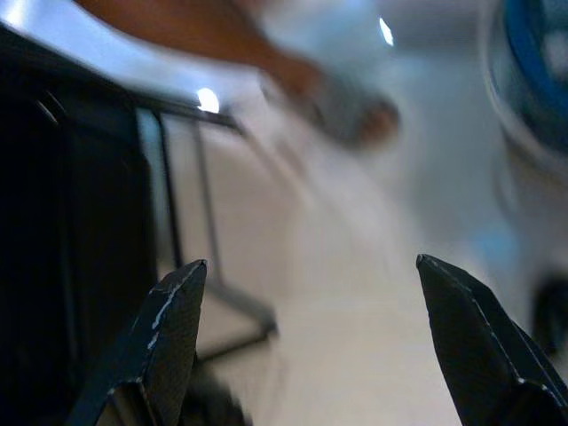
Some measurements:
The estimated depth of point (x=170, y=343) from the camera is 8.0 centimeters.
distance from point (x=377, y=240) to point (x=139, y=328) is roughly 54.3 centimeters
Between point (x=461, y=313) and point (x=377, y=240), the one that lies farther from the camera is point (x=377, y=240).
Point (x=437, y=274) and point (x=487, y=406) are 3.4 centimeters apart.
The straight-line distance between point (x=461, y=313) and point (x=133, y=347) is 7.1 centimeters.
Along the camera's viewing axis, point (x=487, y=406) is 7.3 centimeters out.
